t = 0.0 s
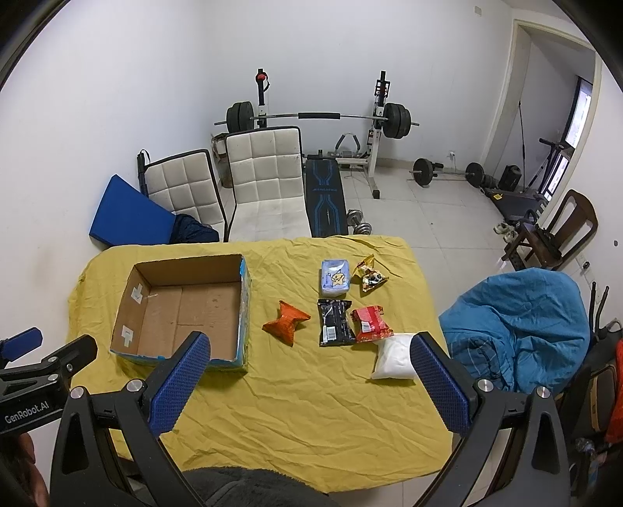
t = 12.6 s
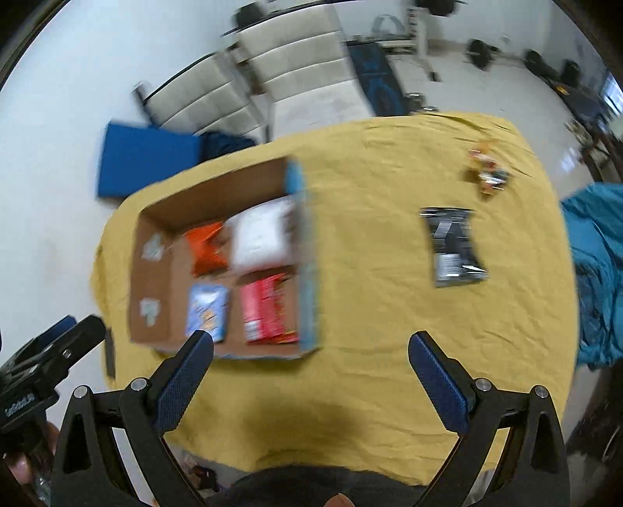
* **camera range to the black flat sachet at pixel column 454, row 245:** 299mm
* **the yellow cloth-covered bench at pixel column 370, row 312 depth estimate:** 330mm
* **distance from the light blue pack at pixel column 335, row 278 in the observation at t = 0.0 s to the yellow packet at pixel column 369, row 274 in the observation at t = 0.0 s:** 88mm
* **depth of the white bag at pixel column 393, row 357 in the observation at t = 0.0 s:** 452mm
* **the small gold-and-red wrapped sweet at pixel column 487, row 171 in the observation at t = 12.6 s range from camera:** 283mm
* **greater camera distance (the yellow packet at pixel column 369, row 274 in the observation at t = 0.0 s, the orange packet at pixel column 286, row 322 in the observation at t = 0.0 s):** the yellow packet
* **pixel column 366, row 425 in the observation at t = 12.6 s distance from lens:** 291mm
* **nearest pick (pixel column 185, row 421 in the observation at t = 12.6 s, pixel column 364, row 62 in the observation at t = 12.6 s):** pixel column 185, row 421 in the observation at t = 12.6 s
